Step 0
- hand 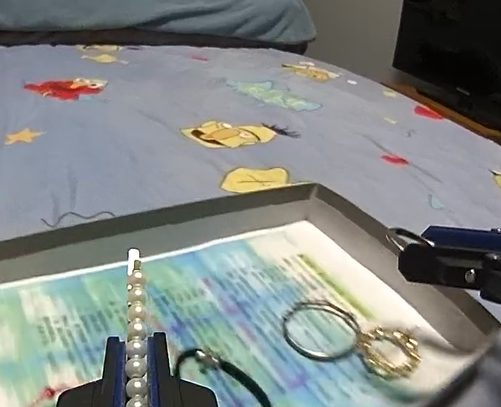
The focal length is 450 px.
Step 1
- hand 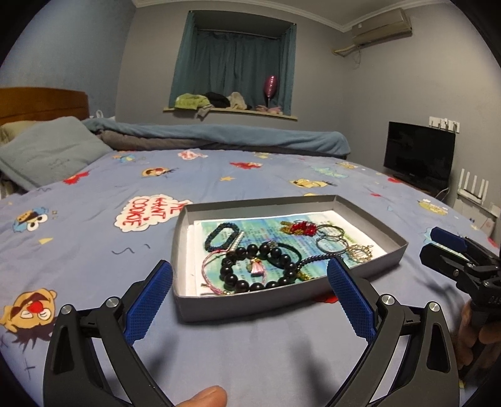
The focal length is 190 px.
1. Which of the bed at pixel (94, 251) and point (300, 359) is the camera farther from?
The bed at pixel (94, 251).
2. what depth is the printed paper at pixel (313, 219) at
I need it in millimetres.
339 mm.
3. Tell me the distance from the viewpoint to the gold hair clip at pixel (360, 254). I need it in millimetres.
240 mm.
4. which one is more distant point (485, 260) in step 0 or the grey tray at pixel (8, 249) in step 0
The grey tray at pixel (8, 249) in step 0.
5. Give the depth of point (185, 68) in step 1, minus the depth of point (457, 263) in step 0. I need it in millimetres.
1617 mm.
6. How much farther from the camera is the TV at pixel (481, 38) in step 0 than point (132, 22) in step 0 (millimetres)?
361 mm.
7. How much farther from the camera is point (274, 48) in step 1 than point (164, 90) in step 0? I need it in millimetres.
1513 mm.
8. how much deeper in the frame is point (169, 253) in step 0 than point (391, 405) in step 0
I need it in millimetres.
82 mm.
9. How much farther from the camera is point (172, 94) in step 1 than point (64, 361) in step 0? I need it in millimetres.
1634 mm.
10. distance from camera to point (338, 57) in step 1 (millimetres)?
1891 mm.
